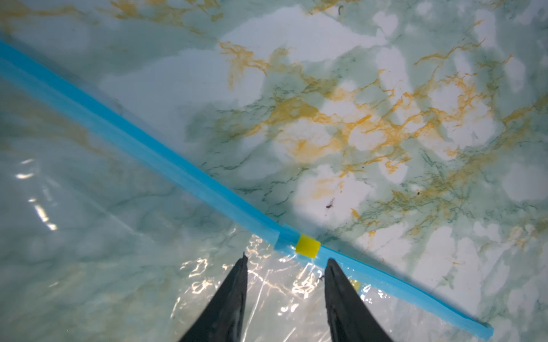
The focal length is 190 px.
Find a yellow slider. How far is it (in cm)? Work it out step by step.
Pixel: (308, 245)
Opposite edges: (297, 242), (318, 251)
Span in the image = sqrt((318 - 297)^2 + (251 - 242)^2) = 23 px
Real span: about 1.5 cm
Distance from the camera = focal length * real span / span in the image = 190 * 1.5 / 23 = 12.4 cm
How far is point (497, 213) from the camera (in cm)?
19.1
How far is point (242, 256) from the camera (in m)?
0.122
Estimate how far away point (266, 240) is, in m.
0.126
